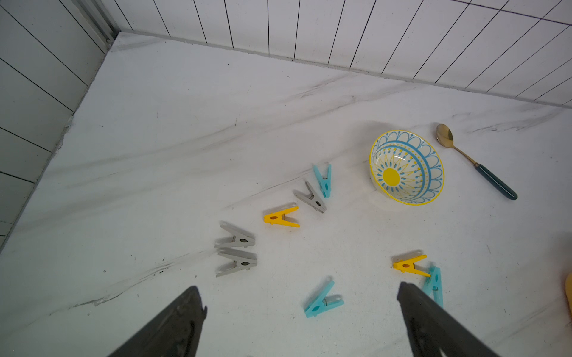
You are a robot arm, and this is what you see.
**Along the approach direction, how far is the teal clothespin located at (320, 300) past the fingertips? Roughly is fine.**
11 cm

**Should the end effector go left or right so it's aligned with the teal clothespin located at (320, 300)?**
Right

